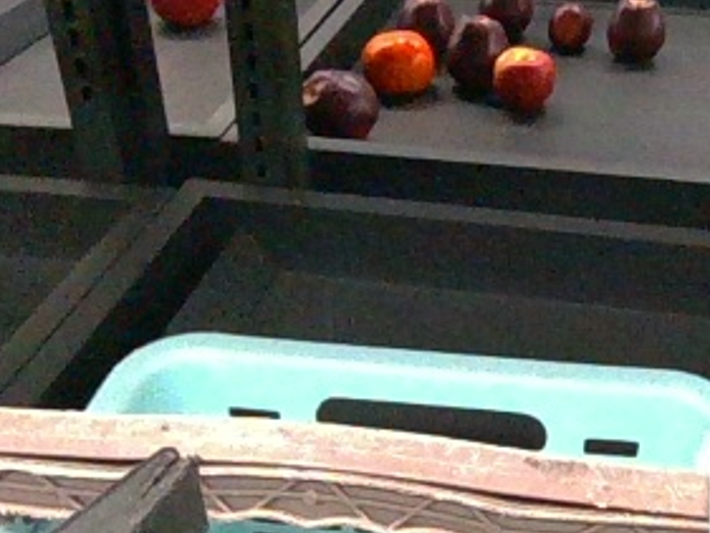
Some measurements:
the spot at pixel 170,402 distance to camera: 49.1 centimeters
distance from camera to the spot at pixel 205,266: 87.9 centimeters
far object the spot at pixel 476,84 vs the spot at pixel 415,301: The spot at pixel 476,84
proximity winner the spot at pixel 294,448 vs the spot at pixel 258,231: The spot at pixel 294,448
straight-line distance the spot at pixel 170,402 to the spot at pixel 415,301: 38.6 centimeters
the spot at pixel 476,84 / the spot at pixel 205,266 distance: 50.6 centimeters
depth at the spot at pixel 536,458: 27.7 centimeters
